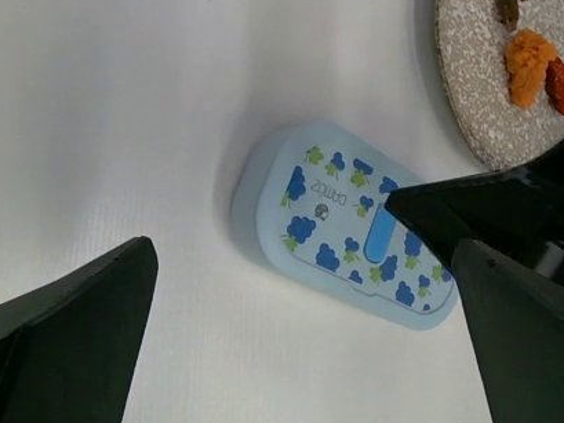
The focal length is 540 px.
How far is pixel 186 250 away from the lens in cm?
34.5

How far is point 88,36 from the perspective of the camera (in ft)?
1.012

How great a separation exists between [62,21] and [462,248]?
10.22 inches

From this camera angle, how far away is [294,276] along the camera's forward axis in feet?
1.081

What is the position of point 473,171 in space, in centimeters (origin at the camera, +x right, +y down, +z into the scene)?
(17.4, -3.6, 47.6)

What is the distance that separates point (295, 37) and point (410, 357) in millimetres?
273

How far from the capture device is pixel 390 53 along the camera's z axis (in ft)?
1.382

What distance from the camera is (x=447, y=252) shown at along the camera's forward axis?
0.855 ft

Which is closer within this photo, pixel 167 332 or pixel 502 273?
pixel 502 273

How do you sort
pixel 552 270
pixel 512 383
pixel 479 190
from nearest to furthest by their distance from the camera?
1. pixel 512 383
2. pixel 552 270
3. pixel 479 190

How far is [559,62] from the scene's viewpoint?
19.56 inches

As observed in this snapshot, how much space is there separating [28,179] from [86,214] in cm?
3.6

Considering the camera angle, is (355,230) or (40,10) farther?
(355,230)

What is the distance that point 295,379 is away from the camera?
1.284 feet

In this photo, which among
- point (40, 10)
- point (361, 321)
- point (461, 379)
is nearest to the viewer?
point (40, 10)

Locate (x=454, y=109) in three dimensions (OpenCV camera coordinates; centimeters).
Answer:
(14.2, -8.4, 43.2)

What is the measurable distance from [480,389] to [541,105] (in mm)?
280

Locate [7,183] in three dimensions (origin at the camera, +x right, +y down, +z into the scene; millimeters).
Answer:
(-146, -15, 294)

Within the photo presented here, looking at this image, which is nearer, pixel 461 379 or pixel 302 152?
pixel 302 152

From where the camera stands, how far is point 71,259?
31.1 cm

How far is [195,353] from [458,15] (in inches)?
13.64

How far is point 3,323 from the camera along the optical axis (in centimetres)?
8.9

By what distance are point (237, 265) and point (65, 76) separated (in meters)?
0.156
